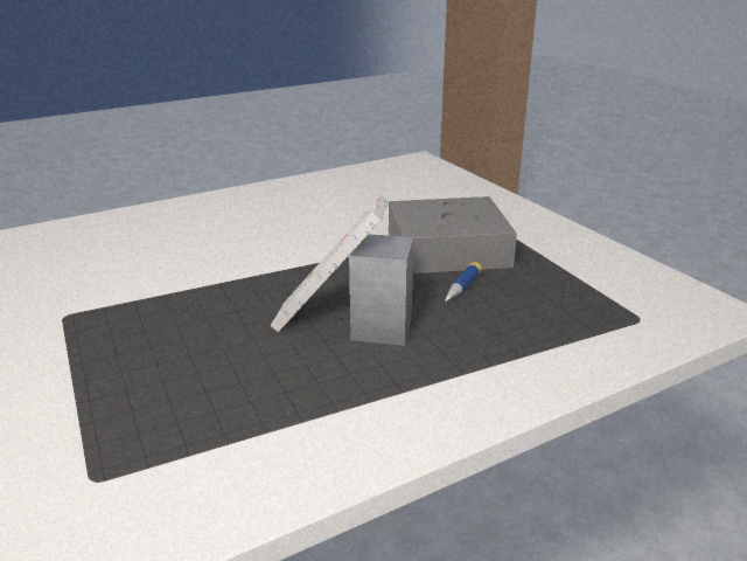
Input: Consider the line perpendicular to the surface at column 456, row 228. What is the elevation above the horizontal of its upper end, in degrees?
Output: 84
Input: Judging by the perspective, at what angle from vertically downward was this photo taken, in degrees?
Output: 62
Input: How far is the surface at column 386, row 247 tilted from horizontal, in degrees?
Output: 0
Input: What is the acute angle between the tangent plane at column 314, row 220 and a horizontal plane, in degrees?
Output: 0
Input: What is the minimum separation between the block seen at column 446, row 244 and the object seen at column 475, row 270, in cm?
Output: 0.7
